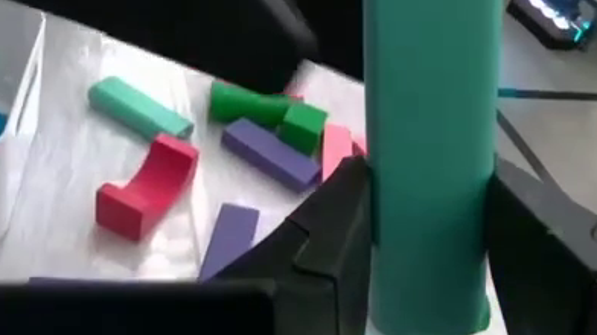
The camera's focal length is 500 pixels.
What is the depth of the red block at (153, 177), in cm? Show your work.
Physical size: about 6.7 cm
Edge pixels: (107, 228), (185, 143)
Apparent size = sqrt((185 - 107)^2 + (228 - 143)^2) = 115 px
Distance from the camera = focal length * physical size / apparent size = 500 * 6.7 / 115 = 29.1 cm
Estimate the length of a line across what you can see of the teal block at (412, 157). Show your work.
Physical size: about 2.4 cm
Edge pixels: (368, 158), (492, 156)
Apparent size = sqrt((492 - 368)^2 + (158 - 156)^2) = 124 px
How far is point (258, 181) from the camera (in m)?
0.363
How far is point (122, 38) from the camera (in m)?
0.091
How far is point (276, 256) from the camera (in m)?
0.064
